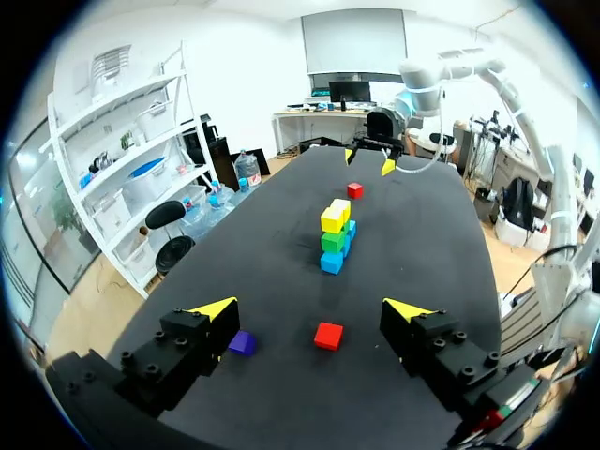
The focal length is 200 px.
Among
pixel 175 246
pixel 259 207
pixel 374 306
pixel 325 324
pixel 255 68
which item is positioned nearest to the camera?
pixel 325 324

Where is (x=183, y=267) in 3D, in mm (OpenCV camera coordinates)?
(-290, 89, 383)

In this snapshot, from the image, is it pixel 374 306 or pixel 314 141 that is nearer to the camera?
pixel 374 306

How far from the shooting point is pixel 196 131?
1352 millimetres

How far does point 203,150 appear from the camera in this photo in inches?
55.75

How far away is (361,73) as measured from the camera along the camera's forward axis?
2.440m

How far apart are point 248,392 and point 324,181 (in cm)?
58.2

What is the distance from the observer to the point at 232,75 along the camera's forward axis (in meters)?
1.818

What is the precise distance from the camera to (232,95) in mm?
1984

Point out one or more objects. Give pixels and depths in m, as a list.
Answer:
- purple cube (241,342): 0.229 m

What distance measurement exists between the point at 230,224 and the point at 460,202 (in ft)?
2.194

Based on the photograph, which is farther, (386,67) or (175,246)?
(386,67)

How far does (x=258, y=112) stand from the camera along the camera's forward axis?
2.430 metres

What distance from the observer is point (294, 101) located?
2.890 metres

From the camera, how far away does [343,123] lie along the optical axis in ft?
9.718

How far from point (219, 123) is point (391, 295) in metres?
2.560

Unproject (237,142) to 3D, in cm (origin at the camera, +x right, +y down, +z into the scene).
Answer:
(-97.1, -117.2, 237.8)

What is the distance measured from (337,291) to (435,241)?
0.812 feet
